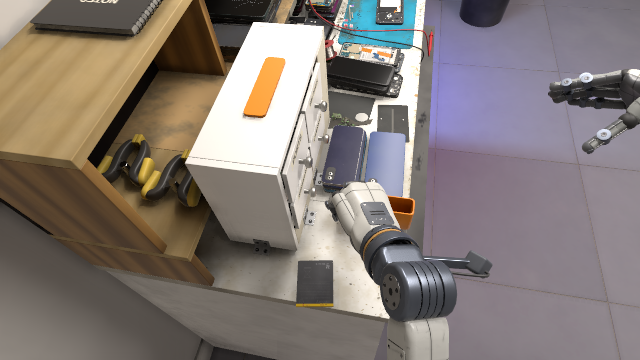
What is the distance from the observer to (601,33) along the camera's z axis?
2137 mm

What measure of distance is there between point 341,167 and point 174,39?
15.91 inches

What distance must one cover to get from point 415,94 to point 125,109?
2.036 ft

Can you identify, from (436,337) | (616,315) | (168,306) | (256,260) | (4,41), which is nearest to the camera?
(436,337)

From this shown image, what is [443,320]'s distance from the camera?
14.96 inches

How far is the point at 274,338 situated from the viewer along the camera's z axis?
986 millimetres

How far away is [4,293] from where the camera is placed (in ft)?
1.830

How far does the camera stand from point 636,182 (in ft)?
5.228

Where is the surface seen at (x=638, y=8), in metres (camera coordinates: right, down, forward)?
(1.859, -1.001, 2.240)

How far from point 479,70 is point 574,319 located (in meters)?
1.281

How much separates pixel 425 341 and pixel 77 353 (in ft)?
2.221

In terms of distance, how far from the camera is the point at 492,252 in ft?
4.800

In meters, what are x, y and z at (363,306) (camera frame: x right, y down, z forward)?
(0.072, 0.209, 0.633)

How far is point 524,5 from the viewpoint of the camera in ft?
7.637

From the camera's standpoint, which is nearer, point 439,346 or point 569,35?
point 439,346

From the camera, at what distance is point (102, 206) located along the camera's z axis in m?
0.463

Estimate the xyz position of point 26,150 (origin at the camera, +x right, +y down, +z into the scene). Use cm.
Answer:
(-30.1, -3.0, 39.3)

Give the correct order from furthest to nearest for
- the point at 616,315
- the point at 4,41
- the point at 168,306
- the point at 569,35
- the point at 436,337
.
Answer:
the point at 569,35, the point at 616,315, the point at 168,306, the point at 4,41, the point at 436,337

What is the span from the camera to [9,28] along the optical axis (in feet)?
1.695

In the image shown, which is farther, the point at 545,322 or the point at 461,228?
the point at 461,228

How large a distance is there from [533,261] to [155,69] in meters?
1.409

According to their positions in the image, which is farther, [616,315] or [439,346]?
[616,315]

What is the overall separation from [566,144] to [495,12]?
896mm
